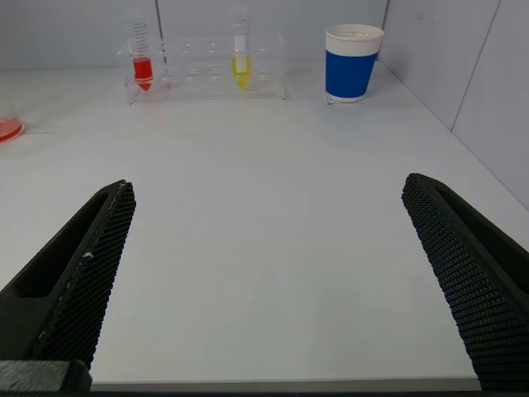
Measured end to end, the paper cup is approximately 11.0 centimetres.
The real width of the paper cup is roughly 6.2 centimetres.
